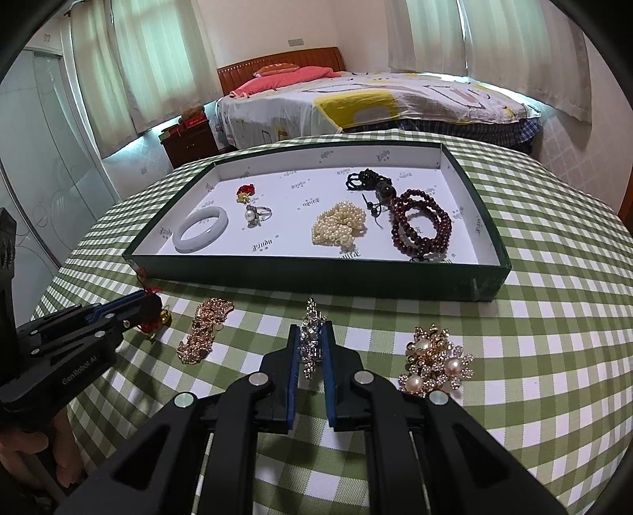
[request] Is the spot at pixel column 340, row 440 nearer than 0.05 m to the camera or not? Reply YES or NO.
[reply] NO.
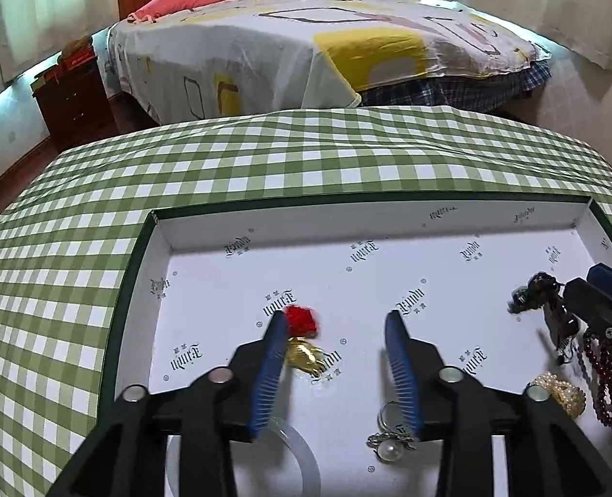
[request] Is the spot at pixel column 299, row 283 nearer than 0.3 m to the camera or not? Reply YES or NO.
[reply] YES.
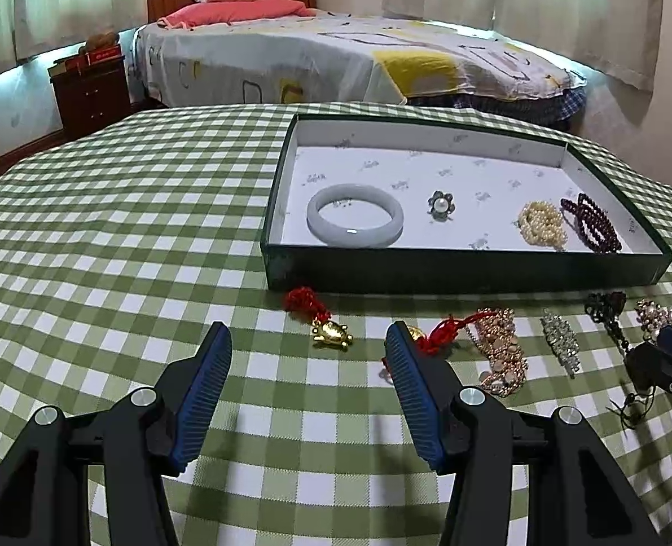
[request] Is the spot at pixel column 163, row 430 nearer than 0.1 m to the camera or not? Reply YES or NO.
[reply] YES.
